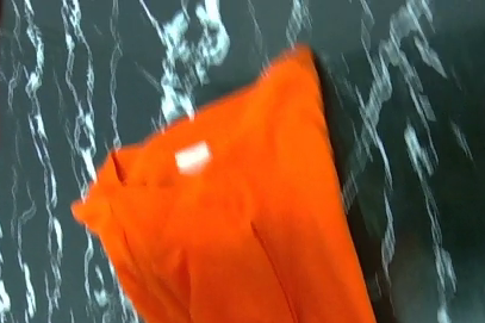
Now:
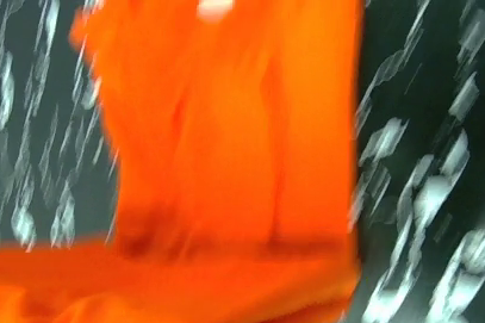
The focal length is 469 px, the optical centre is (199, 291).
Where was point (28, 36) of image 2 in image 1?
[41, 239]
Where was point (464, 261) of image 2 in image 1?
out of view
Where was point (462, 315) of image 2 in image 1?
out of view
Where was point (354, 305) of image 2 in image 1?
out of view
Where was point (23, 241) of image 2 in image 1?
out of view
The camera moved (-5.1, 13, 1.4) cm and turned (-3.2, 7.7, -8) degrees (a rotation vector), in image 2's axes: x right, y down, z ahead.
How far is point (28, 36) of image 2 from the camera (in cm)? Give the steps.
Match in image 1: (41, 239)
Lens distortion: small
Corrected for the turn = (41, 239) rotated by (3.2, -7.7, 8) degrees = (-23, 181)
Parallax in y = 181 - 36 = 145 px
Pixels from centre = 181 - 291 = -110 px
Depth = (focal length × move down - pixels from centre × move ahead) / parallax = (469 × 13 - (-110) × 1.4) / 145 = (6097 - (-154)) / 145 = 6251 / 145 = 43.1 cm
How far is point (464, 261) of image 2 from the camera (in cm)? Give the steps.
Match in image 1: out of view, so can't triangulate
Depth ≈ 28.9 cm
